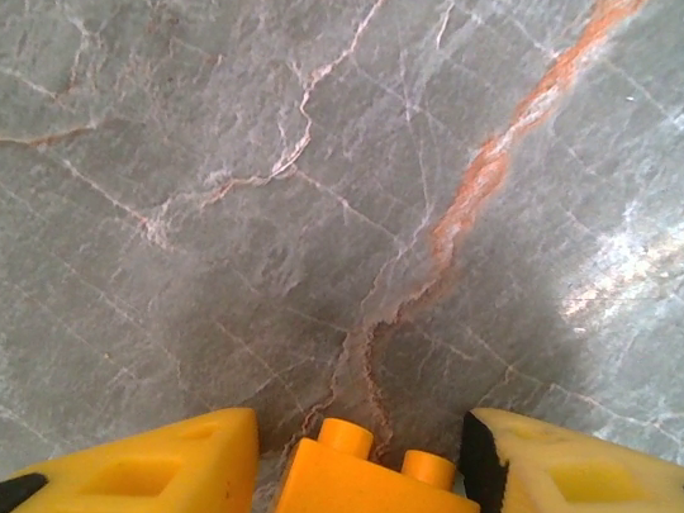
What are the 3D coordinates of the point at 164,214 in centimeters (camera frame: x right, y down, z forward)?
(-3.1, -0.7, 8.7)

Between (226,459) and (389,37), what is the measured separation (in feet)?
0.234

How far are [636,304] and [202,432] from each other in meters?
0.075

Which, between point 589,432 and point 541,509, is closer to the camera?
point 541,509

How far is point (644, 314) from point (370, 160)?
5.3cm

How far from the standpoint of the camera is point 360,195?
0.083 meters

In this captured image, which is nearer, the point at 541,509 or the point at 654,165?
the point at 541,509

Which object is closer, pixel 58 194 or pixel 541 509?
pixel 541 509

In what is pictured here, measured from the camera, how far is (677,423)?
0.087m

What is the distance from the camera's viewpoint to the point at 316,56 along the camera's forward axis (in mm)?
79

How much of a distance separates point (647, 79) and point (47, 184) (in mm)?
101

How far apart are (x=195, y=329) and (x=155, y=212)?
0.074ft

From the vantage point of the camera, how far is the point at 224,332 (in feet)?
0.299

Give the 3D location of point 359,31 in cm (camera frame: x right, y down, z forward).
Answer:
(0.3, -3.5, 7.7)

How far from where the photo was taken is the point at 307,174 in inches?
3.28

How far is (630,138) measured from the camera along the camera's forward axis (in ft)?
0.254

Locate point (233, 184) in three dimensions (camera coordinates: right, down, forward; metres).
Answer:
(-0.018, -0.012, 0.085)

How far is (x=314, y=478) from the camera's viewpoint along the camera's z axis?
0.080 meters

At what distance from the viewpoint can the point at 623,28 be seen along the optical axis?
0.074 m

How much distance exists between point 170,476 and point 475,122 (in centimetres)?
7.0

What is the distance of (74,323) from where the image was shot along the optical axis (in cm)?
9.3
